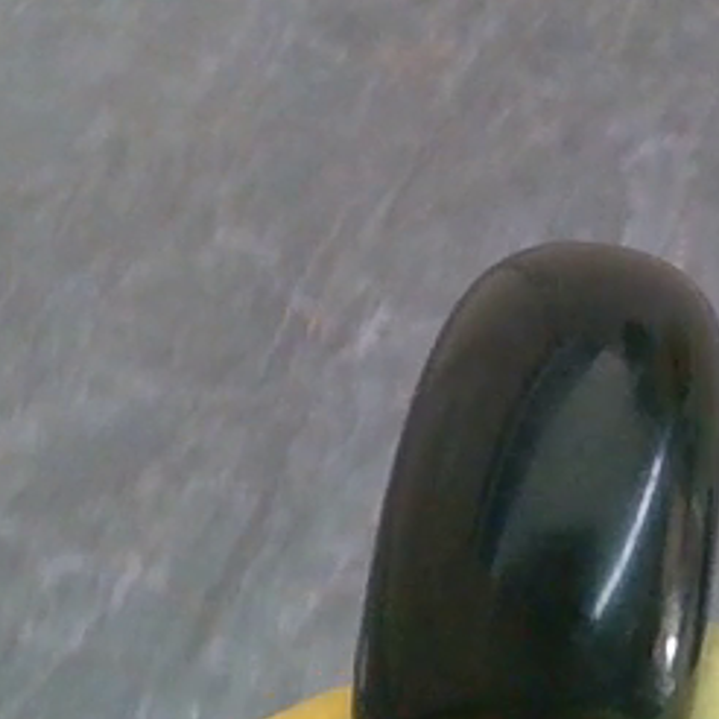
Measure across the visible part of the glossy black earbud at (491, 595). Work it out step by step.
Real span ≈ 1.9 cm
Edges: (371, 579), (701, 625)
Span in pixels = √((701 - 371)² + (625 - 579)²) = 333 px
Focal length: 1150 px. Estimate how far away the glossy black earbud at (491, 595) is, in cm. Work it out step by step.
Distance from the camera = focal length · real span / span in pixels = 1150 · 1.9 / 333 = 6.6 cm
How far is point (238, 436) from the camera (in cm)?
38.7
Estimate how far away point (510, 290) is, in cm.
7.3
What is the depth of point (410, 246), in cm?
46.7
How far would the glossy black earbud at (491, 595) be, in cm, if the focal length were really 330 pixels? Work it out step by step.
Distance from the camera = focal length · real span / span in pixels = 330 · 1.9 / 333 = 1.9 cm
